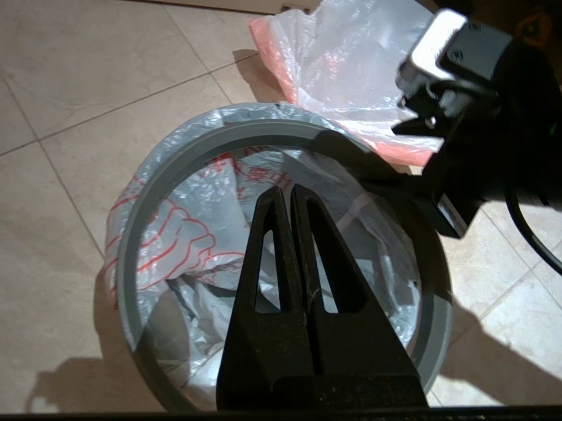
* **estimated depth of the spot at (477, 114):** 25.6 cm
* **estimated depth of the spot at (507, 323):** 65.9 cm
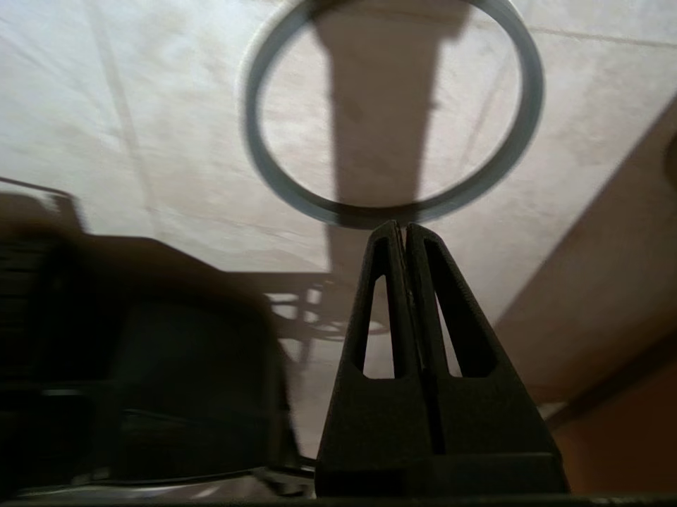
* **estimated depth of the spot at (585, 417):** 99.5 cm
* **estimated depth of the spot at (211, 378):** 50.2 cm
